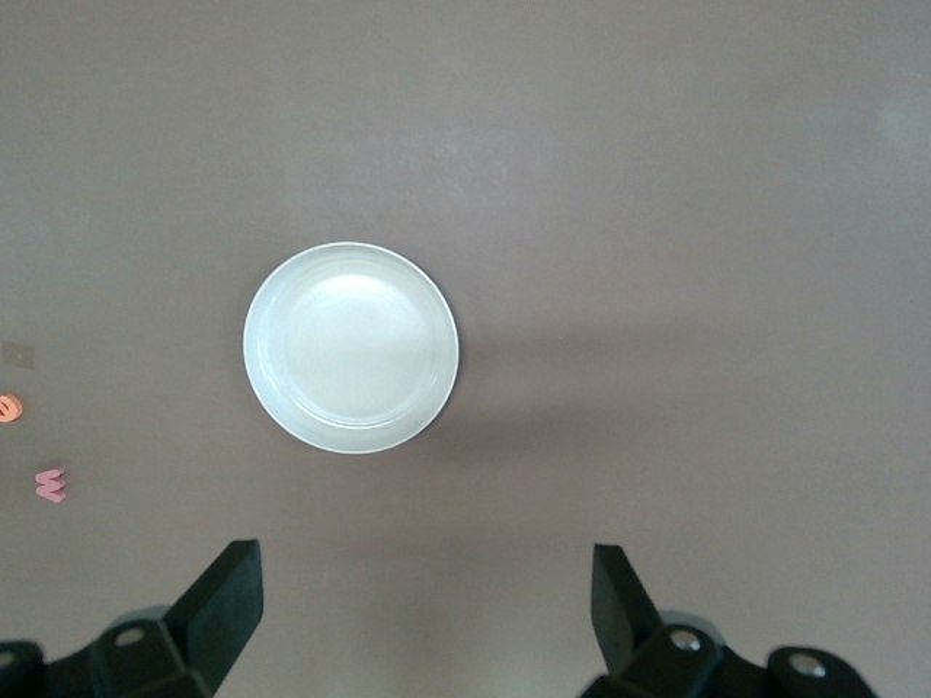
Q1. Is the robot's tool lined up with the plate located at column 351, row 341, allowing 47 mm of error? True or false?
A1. false

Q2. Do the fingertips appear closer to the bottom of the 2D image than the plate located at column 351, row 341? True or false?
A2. true

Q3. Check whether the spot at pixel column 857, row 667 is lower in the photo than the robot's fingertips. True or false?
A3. true

